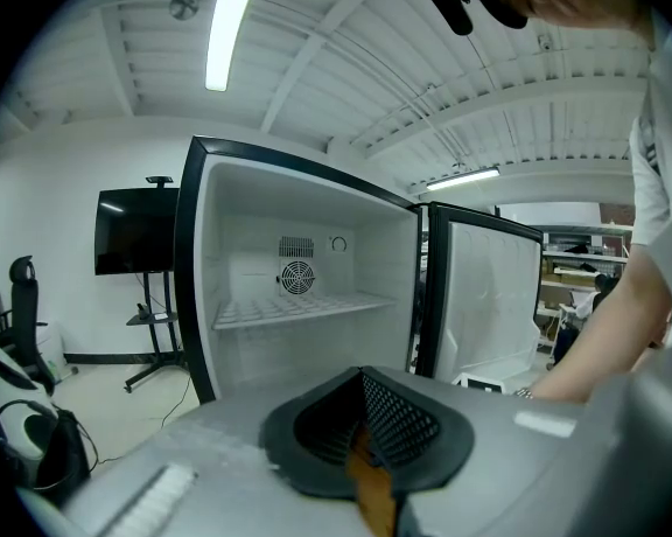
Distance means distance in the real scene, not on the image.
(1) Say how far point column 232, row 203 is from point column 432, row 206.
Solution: 382mm
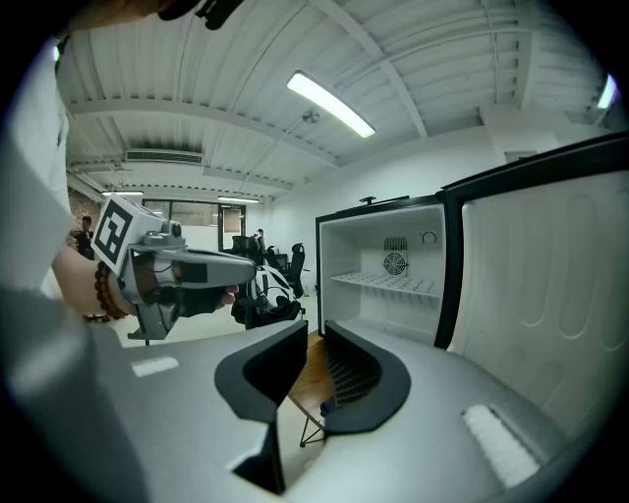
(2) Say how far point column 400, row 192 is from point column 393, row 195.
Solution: 122mm
